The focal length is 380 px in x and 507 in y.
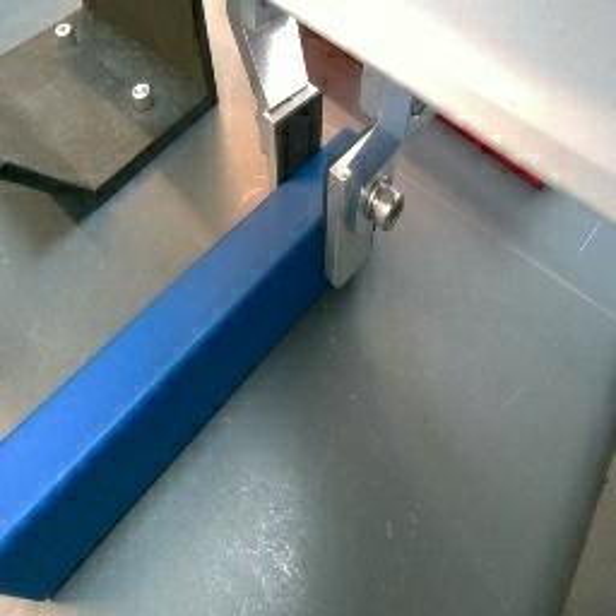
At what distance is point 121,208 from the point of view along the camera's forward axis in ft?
0.573

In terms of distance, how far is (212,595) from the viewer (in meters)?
0.109

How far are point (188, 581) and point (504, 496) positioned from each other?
10.0 cm

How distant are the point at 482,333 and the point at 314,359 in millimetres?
66

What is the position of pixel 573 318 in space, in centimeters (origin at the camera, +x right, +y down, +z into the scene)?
(10.7, 0.3, 14.6)

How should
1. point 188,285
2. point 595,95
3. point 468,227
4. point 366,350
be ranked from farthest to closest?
point 468,227 → point 366,350 → point 188,285 → point 595,95

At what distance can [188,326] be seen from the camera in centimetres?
11.0

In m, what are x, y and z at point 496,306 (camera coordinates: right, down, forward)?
(0.078, 0.000, 0.149)

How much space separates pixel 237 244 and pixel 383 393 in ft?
0.212

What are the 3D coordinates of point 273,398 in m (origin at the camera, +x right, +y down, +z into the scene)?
(-0.010, 0.024, 0.134)

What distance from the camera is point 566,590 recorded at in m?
0.108

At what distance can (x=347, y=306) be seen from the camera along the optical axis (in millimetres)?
150

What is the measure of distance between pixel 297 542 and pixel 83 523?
2.40 inches

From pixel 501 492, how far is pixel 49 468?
0.131 m

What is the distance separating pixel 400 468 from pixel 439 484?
0.041 ft

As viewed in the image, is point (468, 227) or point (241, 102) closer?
point (468, 227)

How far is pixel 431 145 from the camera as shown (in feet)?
0.623

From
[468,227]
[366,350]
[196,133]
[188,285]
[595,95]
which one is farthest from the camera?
[196,133]

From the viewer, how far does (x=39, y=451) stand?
0.310ft

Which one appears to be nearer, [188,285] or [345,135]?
[188,285]

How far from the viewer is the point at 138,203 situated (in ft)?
0.577

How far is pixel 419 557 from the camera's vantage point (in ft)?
0.367
